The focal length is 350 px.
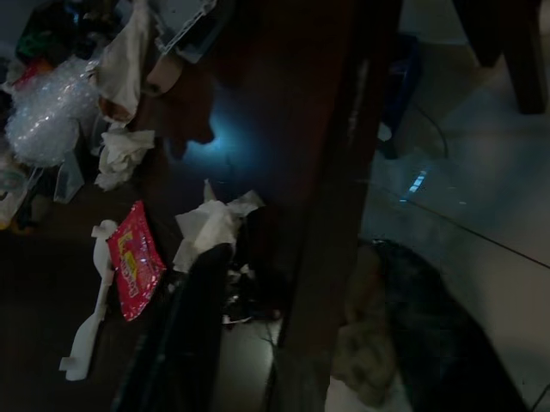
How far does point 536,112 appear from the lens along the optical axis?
0.813m

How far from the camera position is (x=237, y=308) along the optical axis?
0.155 m

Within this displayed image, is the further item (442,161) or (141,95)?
(442,161)

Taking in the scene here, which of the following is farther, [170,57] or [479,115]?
[479,115]

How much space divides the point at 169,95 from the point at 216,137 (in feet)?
0.290

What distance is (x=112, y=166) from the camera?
29.1 centimetres

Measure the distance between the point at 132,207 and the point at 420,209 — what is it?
78.0 cm

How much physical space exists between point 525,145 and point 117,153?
89.2 centimetres

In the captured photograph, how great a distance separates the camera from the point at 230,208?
0.617 ft

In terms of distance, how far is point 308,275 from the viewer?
0.175 m

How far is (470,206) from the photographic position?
32.92 inches

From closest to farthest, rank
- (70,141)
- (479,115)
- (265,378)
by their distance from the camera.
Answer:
(265,378) < (70,141) < (479,115)

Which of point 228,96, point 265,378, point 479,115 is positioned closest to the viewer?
point 265,378

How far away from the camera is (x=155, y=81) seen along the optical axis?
0.957ft

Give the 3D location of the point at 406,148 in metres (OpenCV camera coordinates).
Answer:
(0.360, -0.146, 0.953)

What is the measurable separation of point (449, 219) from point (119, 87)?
2.625ft

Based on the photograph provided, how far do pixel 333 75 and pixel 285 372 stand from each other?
16.1 centimetres

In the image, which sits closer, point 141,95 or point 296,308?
point 296,308

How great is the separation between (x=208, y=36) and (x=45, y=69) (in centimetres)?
20.8

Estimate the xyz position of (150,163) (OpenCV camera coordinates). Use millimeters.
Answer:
(-103, -32, 285)

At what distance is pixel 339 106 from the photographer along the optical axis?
197mm

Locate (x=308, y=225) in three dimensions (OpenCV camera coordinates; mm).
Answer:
(17, 12, 181)

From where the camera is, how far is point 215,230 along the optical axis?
7.15 inches
